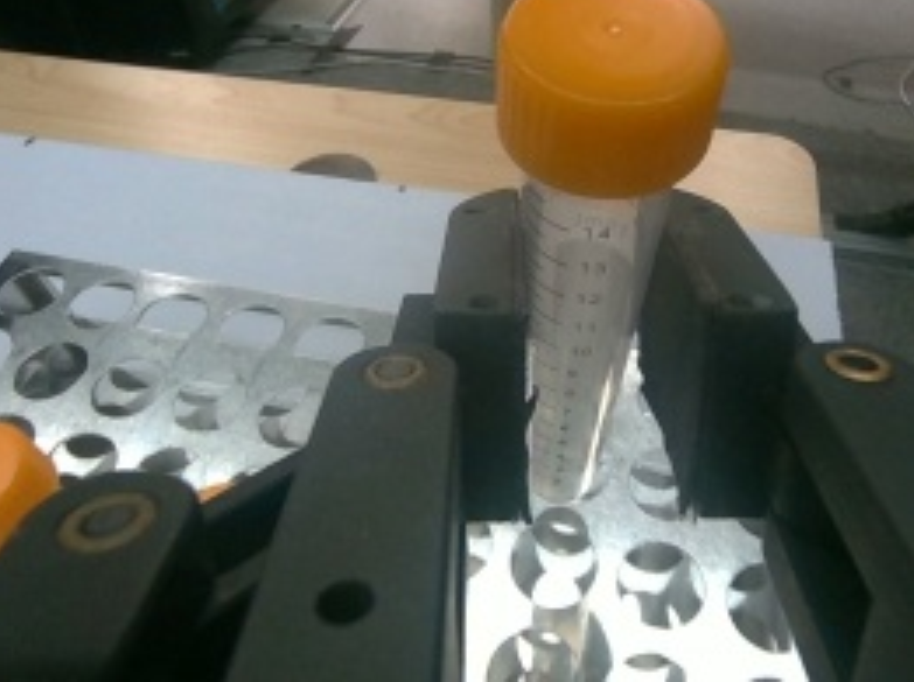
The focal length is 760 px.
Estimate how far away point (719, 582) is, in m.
0.163
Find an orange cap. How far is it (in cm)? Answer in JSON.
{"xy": [614, 54], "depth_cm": 5.6}
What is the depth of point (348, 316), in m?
0.213
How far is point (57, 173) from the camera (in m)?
0.373
